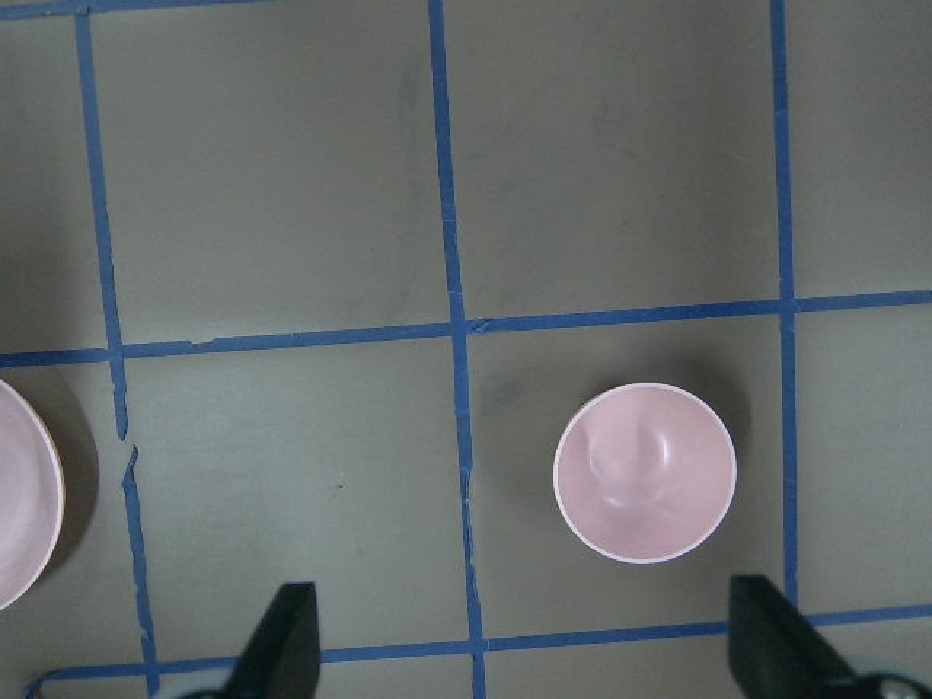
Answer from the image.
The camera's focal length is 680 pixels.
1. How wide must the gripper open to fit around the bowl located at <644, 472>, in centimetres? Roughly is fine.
It's about 12 centimetres across.
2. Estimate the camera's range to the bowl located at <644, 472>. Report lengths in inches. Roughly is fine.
Its depth is about 19 inches.
